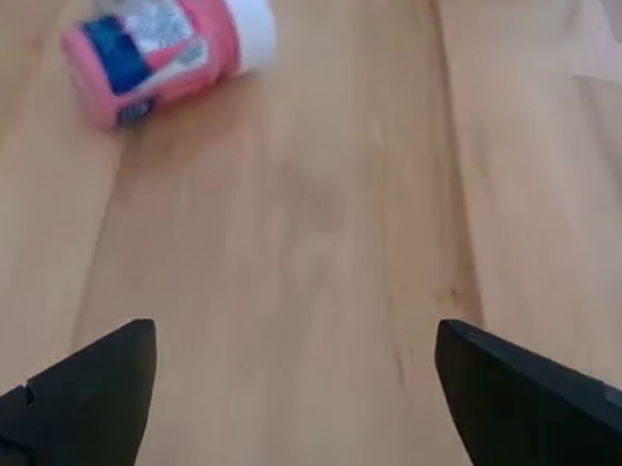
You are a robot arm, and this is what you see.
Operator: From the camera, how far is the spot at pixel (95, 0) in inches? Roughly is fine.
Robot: 9
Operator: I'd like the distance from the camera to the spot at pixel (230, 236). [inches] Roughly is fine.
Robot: 7
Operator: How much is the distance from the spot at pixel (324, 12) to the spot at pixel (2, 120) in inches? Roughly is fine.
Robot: 6
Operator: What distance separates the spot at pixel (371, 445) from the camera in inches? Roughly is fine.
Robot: 6
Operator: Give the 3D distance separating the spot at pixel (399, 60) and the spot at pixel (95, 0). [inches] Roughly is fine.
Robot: 6
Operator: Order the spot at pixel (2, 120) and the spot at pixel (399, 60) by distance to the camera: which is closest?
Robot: spot at pixel (2, 120)
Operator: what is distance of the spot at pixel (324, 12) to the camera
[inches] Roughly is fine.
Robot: 10
